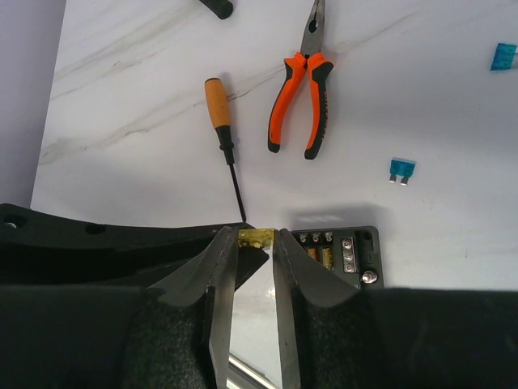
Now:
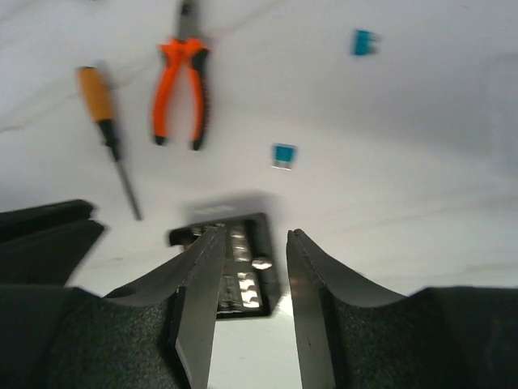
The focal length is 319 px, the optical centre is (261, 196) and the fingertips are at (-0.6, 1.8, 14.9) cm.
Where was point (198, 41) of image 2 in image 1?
[322, 56]
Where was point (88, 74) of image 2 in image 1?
[214, 84]
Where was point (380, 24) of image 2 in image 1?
out of view
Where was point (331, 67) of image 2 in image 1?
[463, 83]
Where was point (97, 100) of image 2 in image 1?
[219, 108]
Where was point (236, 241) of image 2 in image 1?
[345, 252]
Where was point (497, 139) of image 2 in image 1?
out of view
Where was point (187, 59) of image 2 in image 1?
[309, 72]
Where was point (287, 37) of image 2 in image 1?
[417, 52]
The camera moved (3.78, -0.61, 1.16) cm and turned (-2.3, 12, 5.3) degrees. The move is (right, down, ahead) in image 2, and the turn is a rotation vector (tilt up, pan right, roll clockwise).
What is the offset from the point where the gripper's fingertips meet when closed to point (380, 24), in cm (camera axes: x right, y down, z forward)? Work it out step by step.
Same point in image 1: out of view, so can't triangulate
Estimated depth ≈ 24.3 cm
Right of the camera ≈ 9.2 cm
Down from the camera ≈ -13.2 cm
From the fingertips = (right, down, depth) − fingertips = (9.2, -13.2, 24.3) − (-0.6, 1.8, 14.9) = (9.8, -15.0, 9.4) cm
Between the fingers? no
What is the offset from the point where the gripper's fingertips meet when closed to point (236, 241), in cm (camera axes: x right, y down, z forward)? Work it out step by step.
Same point in image 1: (345, 252)
Lens distortion: small
Without the rotation = (345, 252) rotated by (2.3, -12, -5.3) degrees = (280, 233)
Parallax in x = 280 − 236 = 44 px
Pixels from centre = 280 − 261 = 19 px
Depth = (focal length × move right − pixels from centre × move ahead) ÷ parallax = (319 × 3.78 − 19 × 1.16) ÷ 44 = (1205.82 − 22.04) ÷ 44 = 1183.78 ÷ 44 = 26.9 cm
Right of the camera = (x − centre x) × depth ÷ focal length = (236 − 261) × 26.9 ÷ 319 = -2.1 cm
Down from the camera = (y − centre y) × depth ÷ focal length = (241 − 196) × 26.9 ÷ 319 = 3.8 cm
From the fingertips = (right, down, depth) − fingertips = (-2.1, 3.8, 26.9) − (-0.6, 1.8, 14.9) = (-1.5, 2.0, 12.0) cm
Between the fingers? no
